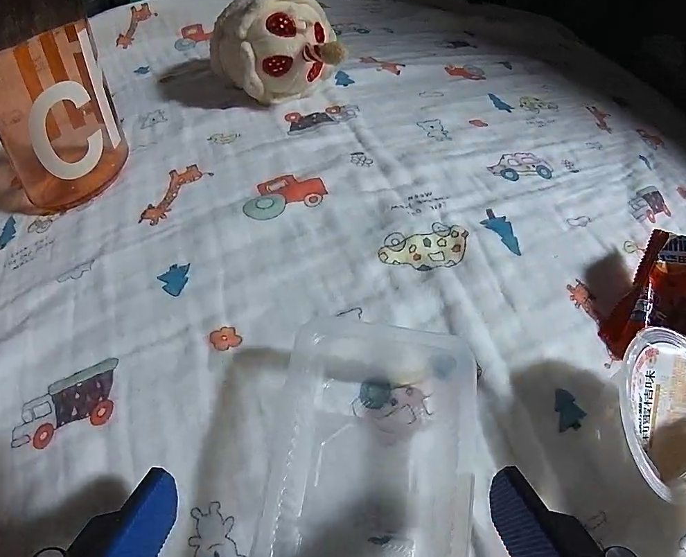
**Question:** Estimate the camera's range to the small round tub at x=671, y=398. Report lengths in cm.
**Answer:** 12.9

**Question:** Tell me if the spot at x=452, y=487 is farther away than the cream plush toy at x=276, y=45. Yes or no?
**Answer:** No.

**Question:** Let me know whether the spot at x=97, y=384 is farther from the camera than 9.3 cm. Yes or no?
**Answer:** Yes.

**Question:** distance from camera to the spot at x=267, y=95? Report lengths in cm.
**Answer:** 28.1

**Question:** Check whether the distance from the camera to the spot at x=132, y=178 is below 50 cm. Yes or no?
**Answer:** Yes.

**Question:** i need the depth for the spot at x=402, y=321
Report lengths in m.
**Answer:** 0.175

